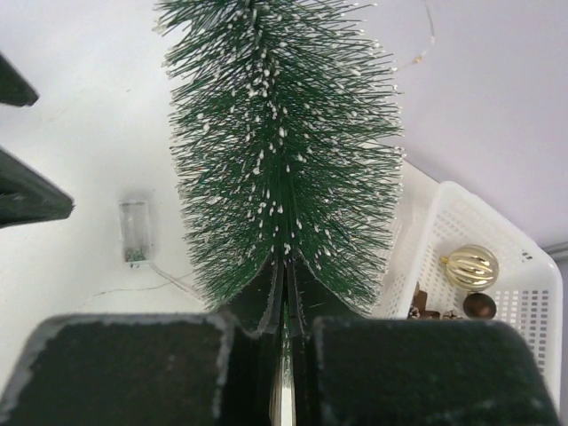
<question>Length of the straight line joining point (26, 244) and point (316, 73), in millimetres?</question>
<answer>Just about 381mm.</answer>
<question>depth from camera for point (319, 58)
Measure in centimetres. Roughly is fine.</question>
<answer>Depth: 14cm.</answer>
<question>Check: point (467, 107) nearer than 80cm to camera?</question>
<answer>yep</answer>
